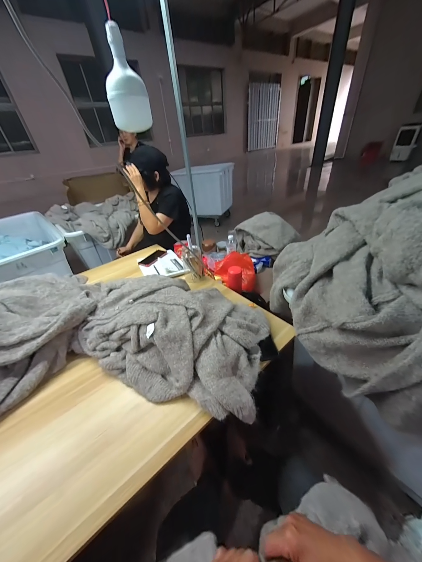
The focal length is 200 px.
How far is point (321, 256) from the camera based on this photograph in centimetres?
64.3

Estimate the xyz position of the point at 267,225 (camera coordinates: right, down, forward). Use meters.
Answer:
(0.332, -0.324, 1.204)

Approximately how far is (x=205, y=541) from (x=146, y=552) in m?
0.70

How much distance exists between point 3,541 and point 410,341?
853mm

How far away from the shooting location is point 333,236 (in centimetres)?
65.3

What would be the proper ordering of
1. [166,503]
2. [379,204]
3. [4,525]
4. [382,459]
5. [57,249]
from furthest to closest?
1. [57,249]
2. [166,503]
3. [382,459]
4. [379,204]
5. [4,525]

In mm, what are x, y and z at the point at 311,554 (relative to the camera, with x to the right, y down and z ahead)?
(133, 360, 269)

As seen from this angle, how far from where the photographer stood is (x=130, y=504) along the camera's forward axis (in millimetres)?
788

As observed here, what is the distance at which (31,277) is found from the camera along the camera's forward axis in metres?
0.82

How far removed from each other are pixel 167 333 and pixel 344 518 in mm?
497

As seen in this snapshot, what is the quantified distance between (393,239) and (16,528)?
95.0 cm

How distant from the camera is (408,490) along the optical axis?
702mm

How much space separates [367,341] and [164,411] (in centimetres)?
51.3

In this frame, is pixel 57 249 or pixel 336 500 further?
pixel 57 249

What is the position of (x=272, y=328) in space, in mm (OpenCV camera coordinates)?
(215, 165, 709)

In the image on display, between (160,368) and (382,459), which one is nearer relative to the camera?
(160,368)

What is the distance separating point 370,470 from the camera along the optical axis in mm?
808

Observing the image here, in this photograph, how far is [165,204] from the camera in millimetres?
1274

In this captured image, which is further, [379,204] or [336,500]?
[379,204]

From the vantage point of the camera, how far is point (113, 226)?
150.9cm

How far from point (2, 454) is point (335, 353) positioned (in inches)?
32.66

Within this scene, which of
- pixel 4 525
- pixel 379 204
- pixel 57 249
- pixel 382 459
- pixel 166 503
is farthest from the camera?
pixel 57 249

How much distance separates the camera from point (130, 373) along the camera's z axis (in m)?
0.55
